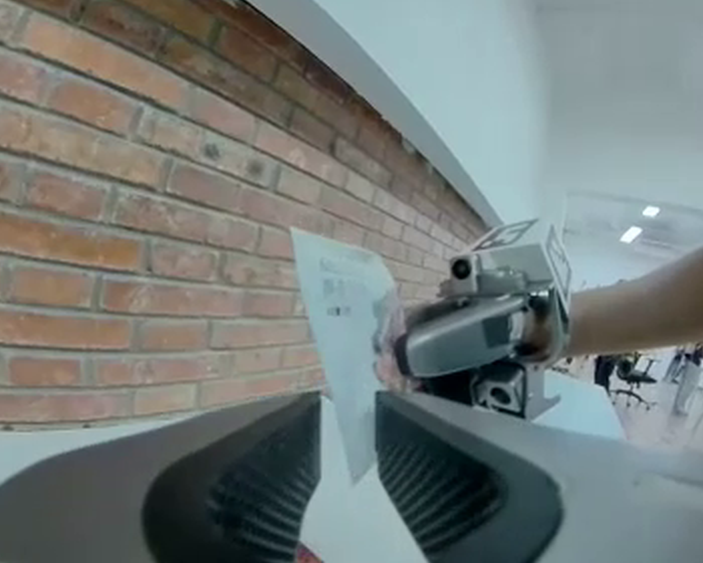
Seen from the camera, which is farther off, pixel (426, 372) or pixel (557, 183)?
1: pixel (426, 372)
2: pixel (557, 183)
2
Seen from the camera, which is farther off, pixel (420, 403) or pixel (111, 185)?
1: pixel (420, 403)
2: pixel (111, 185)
2
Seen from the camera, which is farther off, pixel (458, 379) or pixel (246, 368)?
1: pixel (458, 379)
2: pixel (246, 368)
2
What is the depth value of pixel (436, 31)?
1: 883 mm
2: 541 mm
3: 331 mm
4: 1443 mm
2
